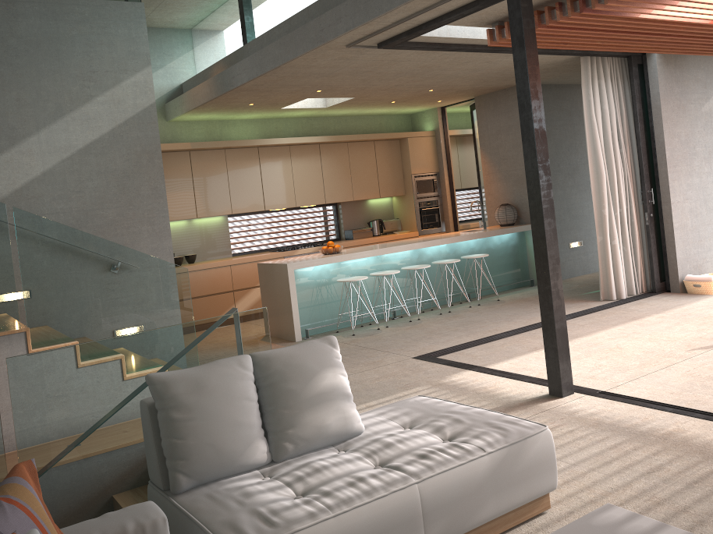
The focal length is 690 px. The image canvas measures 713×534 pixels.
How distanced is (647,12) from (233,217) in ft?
22.2

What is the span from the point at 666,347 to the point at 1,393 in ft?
17.3

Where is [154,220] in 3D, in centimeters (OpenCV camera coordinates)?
(-206, -48, 703)

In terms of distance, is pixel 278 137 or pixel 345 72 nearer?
pixel 345 72

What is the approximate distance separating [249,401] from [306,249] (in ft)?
23.7

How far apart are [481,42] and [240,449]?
504 centimetres

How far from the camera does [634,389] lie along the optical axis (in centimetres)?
493

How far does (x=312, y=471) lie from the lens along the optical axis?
117 inches

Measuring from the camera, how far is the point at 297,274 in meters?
8.13

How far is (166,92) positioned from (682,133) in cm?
694

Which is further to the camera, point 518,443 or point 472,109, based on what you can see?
point 472,109

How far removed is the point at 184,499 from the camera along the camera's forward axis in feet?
9.47

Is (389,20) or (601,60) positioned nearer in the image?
(389,20)

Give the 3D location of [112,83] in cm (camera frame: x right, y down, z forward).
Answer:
(-243, -183, 676)

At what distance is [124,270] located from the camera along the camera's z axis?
558cm

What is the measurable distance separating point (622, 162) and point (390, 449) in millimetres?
6403

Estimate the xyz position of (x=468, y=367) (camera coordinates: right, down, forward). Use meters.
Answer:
(0.95, 0.85, 5.95)

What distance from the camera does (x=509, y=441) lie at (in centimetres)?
309

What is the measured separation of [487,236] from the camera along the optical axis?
9.54 metres

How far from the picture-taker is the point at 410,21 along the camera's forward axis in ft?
18.3

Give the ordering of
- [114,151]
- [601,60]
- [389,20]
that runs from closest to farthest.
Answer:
[389,20], [114,151], [601,60]

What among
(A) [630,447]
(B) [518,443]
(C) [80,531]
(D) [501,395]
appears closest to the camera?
(C) [80,531]

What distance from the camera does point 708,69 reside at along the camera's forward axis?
869cm
